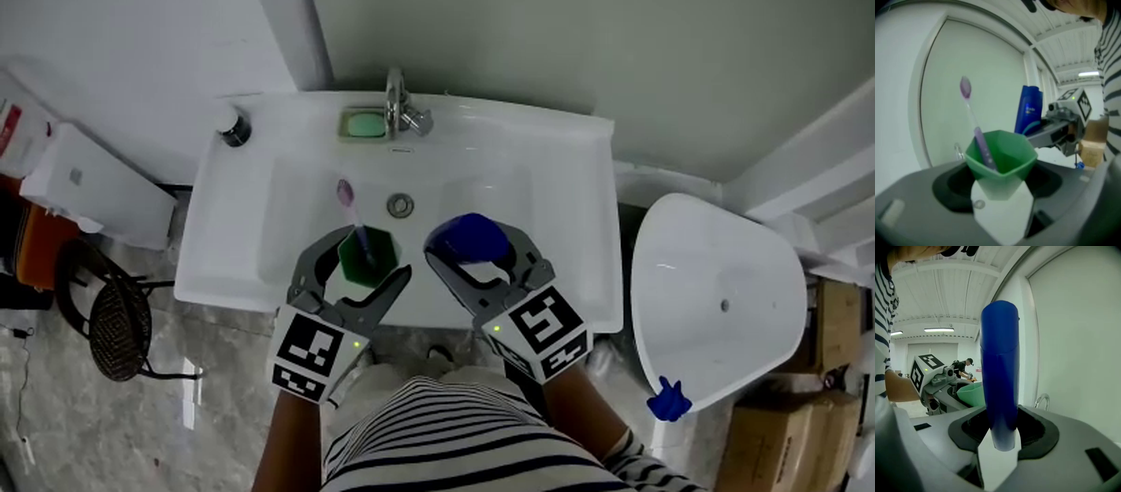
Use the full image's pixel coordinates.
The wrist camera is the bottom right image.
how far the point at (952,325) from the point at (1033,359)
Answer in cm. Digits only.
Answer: 341.5
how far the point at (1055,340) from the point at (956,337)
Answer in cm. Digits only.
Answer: 454.7
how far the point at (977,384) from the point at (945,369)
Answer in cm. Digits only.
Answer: 8.9
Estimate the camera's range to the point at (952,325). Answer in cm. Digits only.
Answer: 253.3
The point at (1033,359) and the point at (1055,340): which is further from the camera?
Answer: point at (1033,359)
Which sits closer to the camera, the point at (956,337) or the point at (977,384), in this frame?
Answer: point at (977,384)
